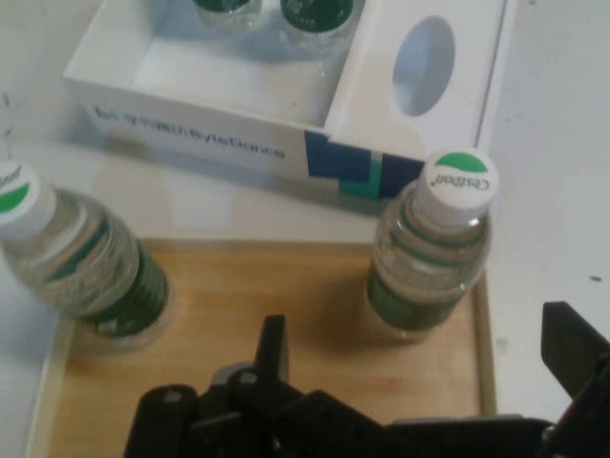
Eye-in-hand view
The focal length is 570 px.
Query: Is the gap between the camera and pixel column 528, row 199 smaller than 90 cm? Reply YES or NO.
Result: YES
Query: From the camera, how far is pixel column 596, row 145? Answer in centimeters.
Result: 46.0 cm
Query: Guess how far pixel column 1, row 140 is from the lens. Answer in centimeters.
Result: 48.7 cm
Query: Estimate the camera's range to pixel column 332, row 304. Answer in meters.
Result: 0.414 m
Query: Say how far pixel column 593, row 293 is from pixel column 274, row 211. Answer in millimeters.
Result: 240 mm
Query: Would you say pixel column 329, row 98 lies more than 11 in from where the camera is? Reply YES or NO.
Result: YES
